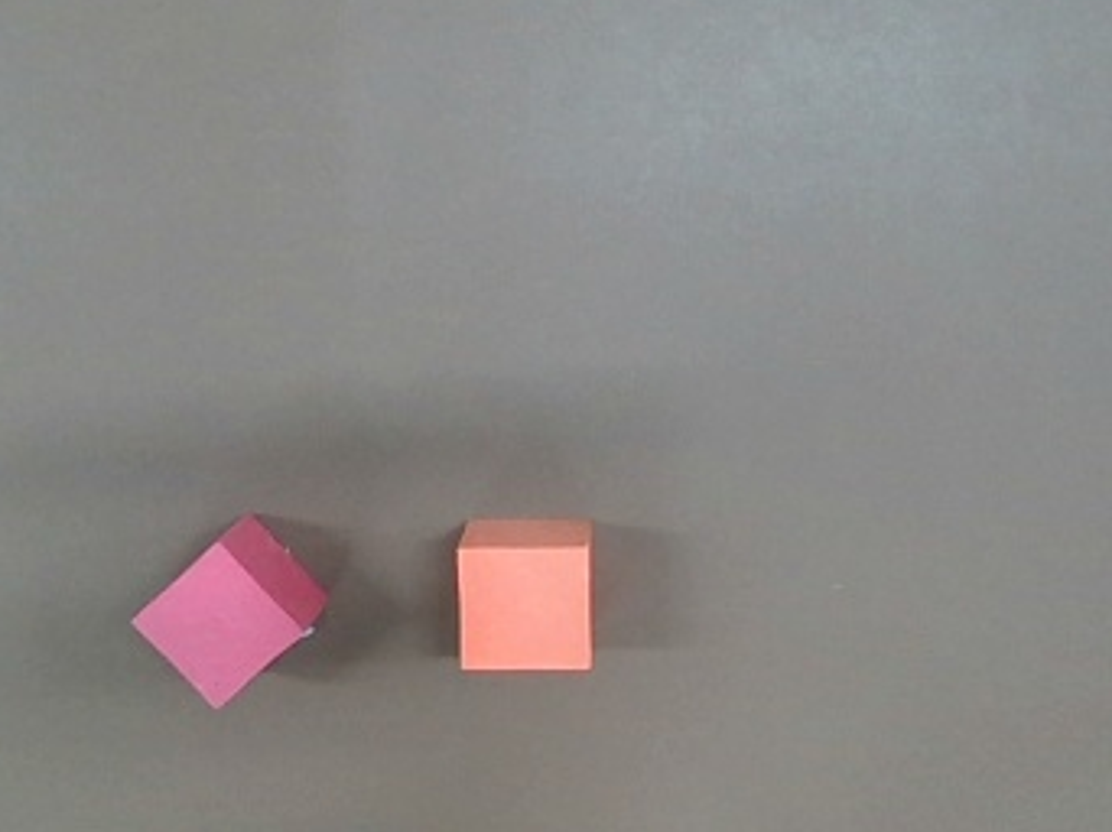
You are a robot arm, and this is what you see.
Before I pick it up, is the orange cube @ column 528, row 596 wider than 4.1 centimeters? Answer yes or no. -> Yes.
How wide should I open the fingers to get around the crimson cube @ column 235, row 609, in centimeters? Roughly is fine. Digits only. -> 8
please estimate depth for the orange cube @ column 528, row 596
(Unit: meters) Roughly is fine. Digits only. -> 0.59
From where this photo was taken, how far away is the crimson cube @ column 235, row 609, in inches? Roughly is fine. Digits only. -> 23
